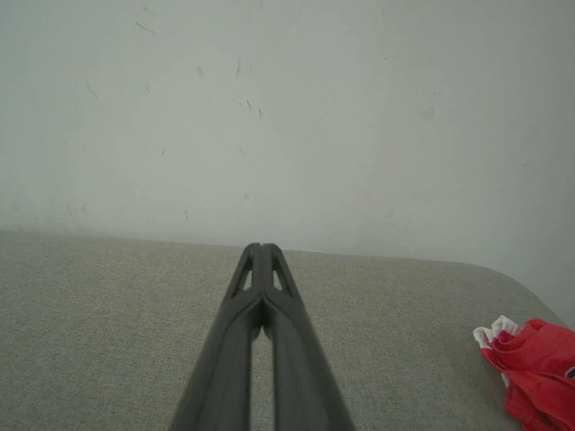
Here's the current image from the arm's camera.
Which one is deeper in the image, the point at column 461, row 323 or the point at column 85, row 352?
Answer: The point at column 461, row 323.
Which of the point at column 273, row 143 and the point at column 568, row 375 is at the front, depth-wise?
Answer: The point at column 568, row 375.
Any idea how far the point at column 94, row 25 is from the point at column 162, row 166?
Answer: Roughly 24.7 cm.
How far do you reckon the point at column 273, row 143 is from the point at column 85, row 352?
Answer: Roughly 39.7 cm.
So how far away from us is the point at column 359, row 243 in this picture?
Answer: Roughly 60.1 cm.
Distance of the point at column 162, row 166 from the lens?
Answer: Roughly 54.3 cm.
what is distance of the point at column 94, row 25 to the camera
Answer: Roughly 43.4 cm.
